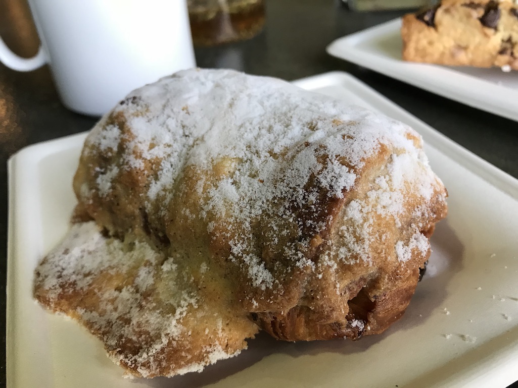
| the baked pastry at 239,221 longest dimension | 0.13 m. |
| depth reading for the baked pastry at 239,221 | 0.20 m. |
